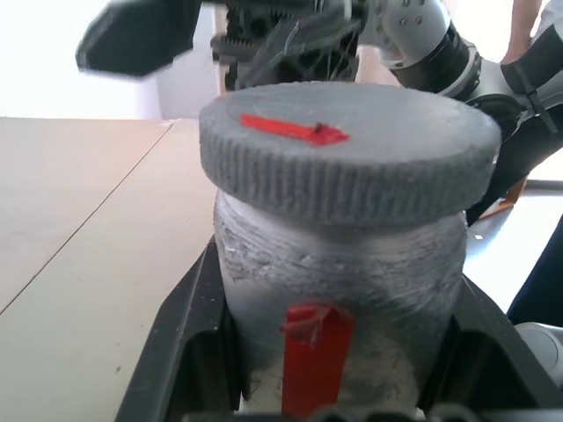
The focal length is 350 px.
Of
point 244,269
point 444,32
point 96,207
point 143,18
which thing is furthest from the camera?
point 96,207

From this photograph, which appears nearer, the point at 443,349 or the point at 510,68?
the point at 443,349

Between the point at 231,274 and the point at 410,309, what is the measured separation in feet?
0.100

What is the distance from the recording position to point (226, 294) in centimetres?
6.4

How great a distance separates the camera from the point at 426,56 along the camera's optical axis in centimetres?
25.5

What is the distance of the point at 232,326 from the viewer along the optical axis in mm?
64

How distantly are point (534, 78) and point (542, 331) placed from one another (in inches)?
11.50

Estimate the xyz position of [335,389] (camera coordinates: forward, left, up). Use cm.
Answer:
(6.1, -1.0, -3.2)

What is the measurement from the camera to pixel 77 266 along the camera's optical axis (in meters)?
0.316

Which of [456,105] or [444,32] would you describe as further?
[444,32]

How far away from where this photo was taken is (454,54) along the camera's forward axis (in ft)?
0.851

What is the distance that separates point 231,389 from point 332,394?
0.019 meters

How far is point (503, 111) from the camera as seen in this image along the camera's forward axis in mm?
291

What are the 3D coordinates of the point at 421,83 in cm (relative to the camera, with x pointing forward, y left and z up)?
(27.1, -11.1, 10.2)

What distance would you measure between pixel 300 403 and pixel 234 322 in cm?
1.9

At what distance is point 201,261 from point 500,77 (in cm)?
32.8

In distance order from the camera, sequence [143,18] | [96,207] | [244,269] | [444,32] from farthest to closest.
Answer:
1. [96,207]
2. [444,32]
3. [143,18]
4. [244,269]

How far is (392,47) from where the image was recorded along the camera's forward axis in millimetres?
250

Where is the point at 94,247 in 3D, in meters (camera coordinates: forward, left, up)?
(0.341, 0.185, -0.035)

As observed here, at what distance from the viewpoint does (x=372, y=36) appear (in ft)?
0.802

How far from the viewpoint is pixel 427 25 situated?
24.0cm

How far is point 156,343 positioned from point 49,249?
348 millimetres
